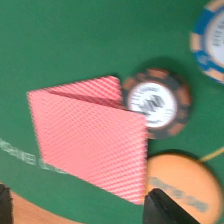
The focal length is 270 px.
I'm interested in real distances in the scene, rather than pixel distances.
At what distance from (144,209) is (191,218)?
0.025 metres

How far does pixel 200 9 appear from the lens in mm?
137

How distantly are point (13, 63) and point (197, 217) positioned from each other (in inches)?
7.00

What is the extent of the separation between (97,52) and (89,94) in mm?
30

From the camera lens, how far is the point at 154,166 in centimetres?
16.8

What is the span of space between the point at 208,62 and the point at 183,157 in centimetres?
5.6

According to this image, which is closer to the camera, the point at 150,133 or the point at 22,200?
the point at 150,133

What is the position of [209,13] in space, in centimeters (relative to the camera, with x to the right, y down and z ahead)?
(4.4, -4.5, 12.6)

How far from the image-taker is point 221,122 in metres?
0.145

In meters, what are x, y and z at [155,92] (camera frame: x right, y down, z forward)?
(0.023, -0.011, 0.150)

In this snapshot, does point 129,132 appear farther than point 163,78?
Yes

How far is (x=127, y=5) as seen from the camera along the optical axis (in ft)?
0.511

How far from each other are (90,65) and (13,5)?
0.286 ft

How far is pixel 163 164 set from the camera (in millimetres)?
164

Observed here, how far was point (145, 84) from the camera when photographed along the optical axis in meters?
0.151

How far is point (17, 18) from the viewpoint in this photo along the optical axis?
0.668 ft

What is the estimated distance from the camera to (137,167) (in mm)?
172

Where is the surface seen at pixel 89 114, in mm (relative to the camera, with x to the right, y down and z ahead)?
(-16, 2, 185)

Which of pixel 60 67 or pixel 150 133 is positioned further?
pixel 60 67

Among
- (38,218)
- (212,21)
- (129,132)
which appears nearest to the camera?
(212,21)

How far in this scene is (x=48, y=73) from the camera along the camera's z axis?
20.0 cm

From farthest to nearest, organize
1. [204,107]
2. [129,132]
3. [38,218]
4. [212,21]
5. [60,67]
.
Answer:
[38,218] → [60,67] → [129,132] → [204,107] → [212,21]

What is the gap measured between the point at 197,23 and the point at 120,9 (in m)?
0.049
